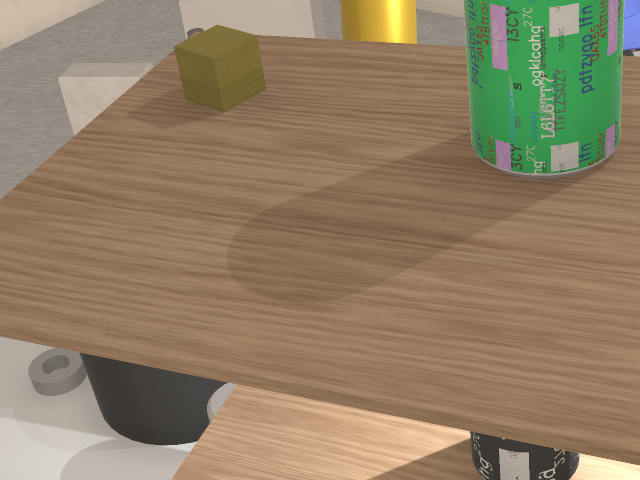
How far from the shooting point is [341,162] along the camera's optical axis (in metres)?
0.51

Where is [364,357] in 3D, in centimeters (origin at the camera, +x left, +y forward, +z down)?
(-1.6, 38.7, 4.2)

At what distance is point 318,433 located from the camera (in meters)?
0.72

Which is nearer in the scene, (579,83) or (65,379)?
(579,83)

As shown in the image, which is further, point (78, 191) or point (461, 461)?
point (461, 461)

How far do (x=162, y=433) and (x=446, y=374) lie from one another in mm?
762

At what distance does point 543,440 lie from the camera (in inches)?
13.66

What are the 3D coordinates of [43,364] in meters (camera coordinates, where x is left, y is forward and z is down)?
(0.310, 1.212, 0.140)

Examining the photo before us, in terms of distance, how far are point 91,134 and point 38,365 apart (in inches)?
27.66

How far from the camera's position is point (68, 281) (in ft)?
1.48

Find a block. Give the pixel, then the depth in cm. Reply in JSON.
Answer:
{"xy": [220, 68], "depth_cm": 55.2}

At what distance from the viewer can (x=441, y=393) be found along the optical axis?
36.7 cm

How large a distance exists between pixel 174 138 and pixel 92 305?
0.14 metres

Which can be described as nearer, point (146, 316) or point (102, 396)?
point (146, 316)

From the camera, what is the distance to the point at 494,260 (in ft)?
1.40

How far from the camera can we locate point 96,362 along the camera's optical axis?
41.96 inches

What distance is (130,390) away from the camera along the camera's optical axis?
1.06m

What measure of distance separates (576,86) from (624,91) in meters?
0.10
